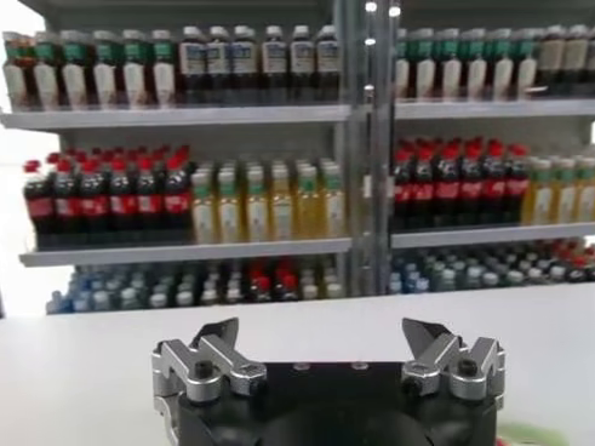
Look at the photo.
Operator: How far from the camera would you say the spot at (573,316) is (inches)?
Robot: ~20.3 inches.
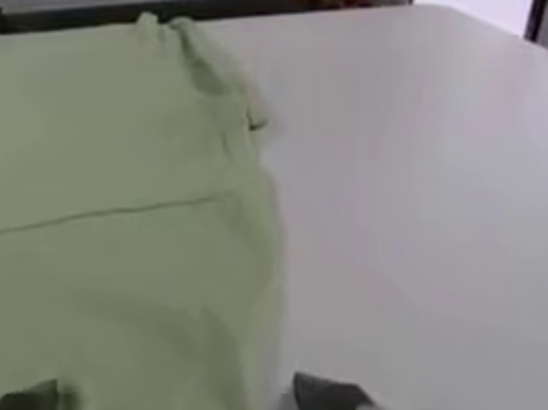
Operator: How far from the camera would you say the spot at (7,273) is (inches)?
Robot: ~10.3 inches.
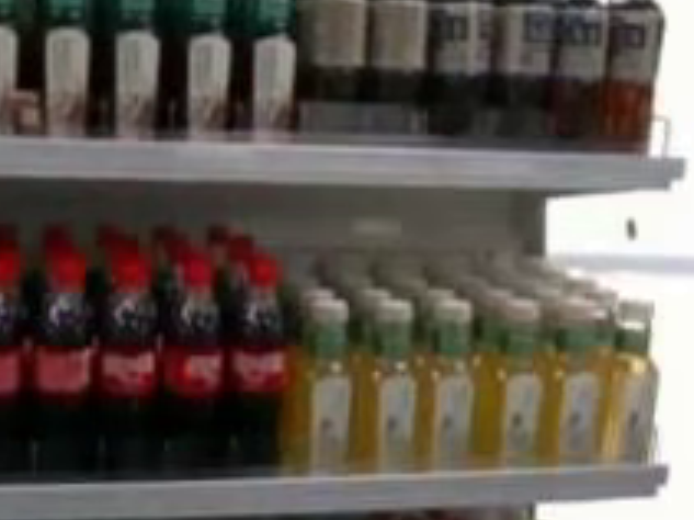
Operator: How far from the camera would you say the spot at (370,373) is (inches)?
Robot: ~47.9 inches.
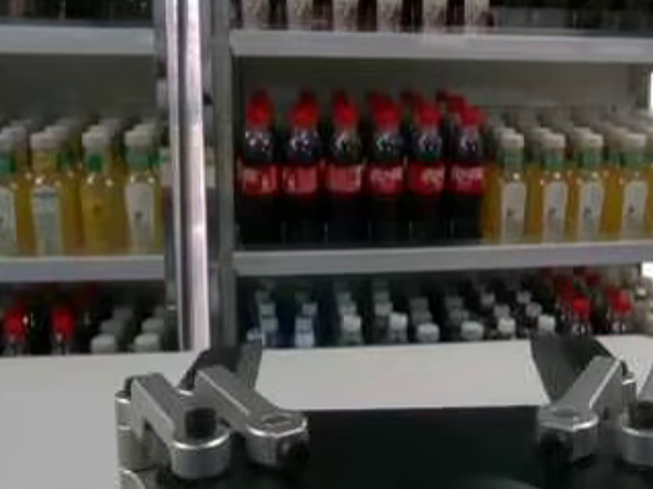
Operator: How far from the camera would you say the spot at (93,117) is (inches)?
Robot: ~51.0 inches.
